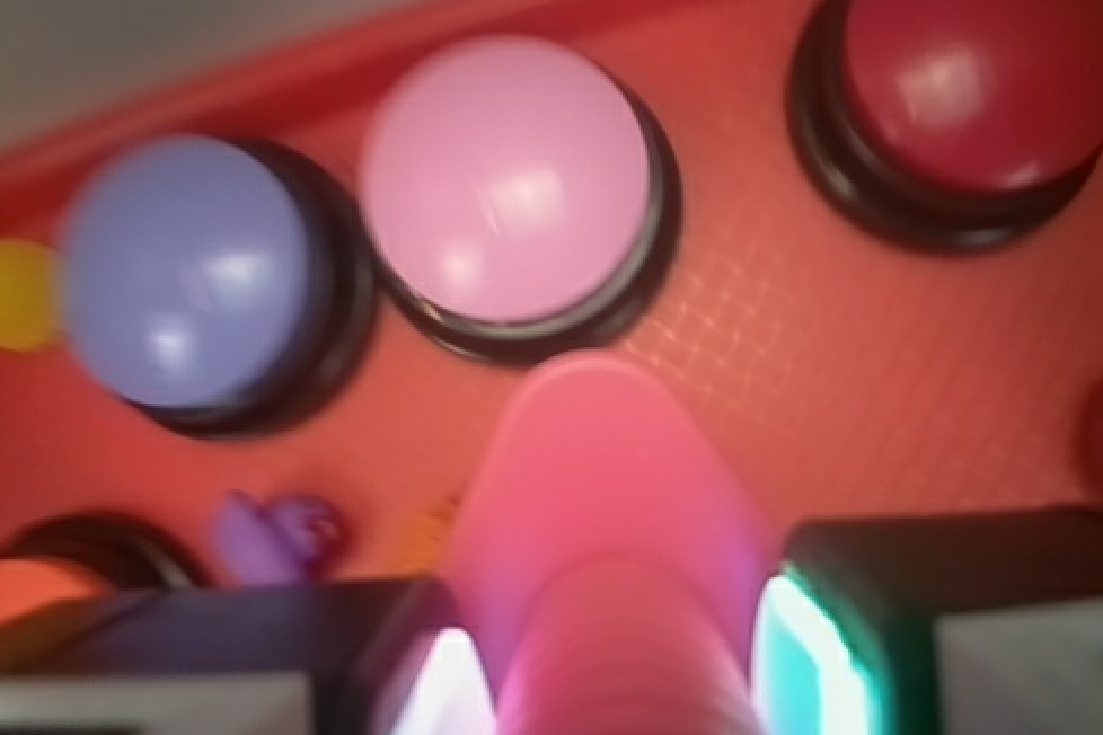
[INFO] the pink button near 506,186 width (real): 7.2 centimetres
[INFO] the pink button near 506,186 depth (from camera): 18.2 centimetres
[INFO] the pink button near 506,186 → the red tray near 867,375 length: 11.1 centimetres
